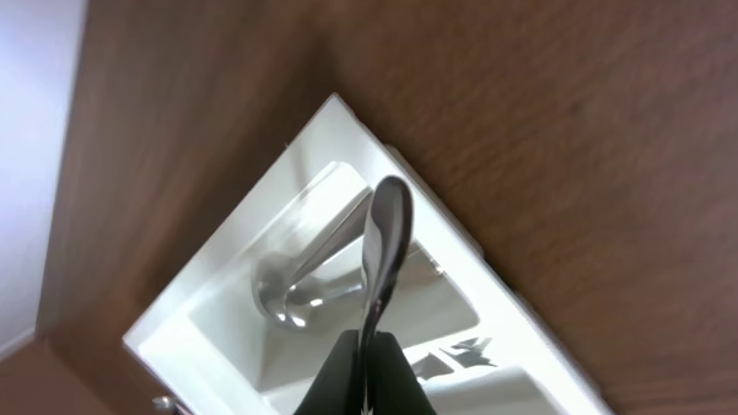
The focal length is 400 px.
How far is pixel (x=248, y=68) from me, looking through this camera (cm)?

22.9 cm

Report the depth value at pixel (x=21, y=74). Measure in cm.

29.9 cm

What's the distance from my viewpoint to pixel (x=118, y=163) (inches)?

13.9 in

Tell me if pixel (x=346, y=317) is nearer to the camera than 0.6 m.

Yes

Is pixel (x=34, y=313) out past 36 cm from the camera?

Yes

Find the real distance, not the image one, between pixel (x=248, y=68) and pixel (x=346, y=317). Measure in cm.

18.1 cm

